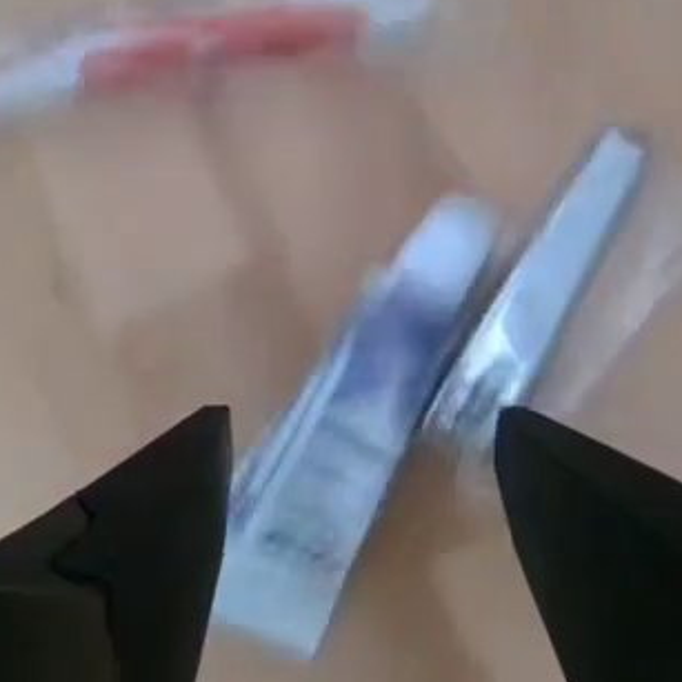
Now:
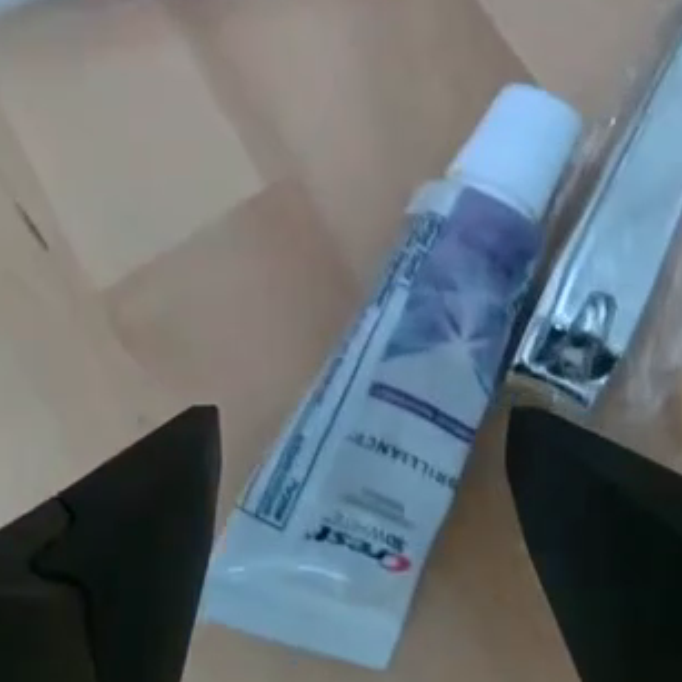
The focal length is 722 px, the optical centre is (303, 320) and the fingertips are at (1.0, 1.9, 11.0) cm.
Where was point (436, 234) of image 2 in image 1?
[379, 308]
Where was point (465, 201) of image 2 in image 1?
[403, 283]
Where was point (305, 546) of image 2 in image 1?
[259, 545]
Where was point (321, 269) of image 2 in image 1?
[285, 330]
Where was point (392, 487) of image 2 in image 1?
[329, 501]
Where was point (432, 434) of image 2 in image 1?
[363, 461]
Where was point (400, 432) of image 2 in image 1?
[340, 458]
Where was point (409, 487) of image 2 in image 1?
[343, 502]
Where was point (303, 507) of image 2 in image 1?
[259, 514]
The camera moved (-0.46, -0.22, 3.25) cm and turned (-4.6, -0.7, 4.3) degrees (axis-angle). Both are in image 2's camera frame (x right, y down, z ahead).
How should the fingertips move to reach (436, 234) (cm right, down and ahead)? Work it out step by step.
In image 1: (379, 308)
Lens distortion: small
Corrected for the turn = (379, 308) rotated by (4.6, 0.7, -4.3) degrees = (385, 244)
Disparity in x = 385 - 436 = -51 px
Pixels from centre = 385 - 303 = 82 px
Depth = (focal length * move right - pixels from centre * move ahead) / disparity = (722 * (-0.46) - 82 * 3.25) / (-51) = (-332.12 - 266.5) / (-51) = -598.62 / (-51) = 11.7 cm
Right of the camera = (x - centre x) * depth / focal length = (436 - 303) * 11.7 / 722 = 2.2 cm
Down from the camera = (y - centre y) * depth / focal length = (234 - 320) * 11.7 / 722 = -1.4 cm
Offset = (right, down, depth) - fingertips = (2.2, -1.4, 11.7) - (1.0, 1.9, 11.0) = (1.2, -3.3, 0.7) cm
Between the fingers? no
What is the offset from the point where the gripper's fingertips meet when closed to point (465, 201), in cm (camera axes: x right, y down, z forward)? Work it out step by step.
In image 1: (403, 283)
Lens distortion: small
Corrected for the turn = (403, 283) rotated by (4.6, 0.7, -4.3) degrees = (408, 217)
Disparity in x = 408 - 465 = -57 px
Pixels from centre = 408 - 303 = 105 px
Depth = (focal length * move right - pixels from centre * move ahead) / disparity = (722 * (-0.46) - 105 * 3.25) / (-57) = (-332.12 - 341.25) / (-57) = -673.37 / (-57) = 11.8 cm
Right of the camera = (x - centre x) * depth / focal length = (465 - 303) * 11.8 / 722 = 2.6 cm
Down from the camera = (y - centre y) * depth / focal length = (201 - 320) * 11.8 / 722 = -1.9 cm
Offset = (right, down, depth) - fingertips = (2.6, -1.9, 11.8) - (1.0, 1.9, 11.0) = (1.6, -3.8, 0.8) cm
Between the fingers? no
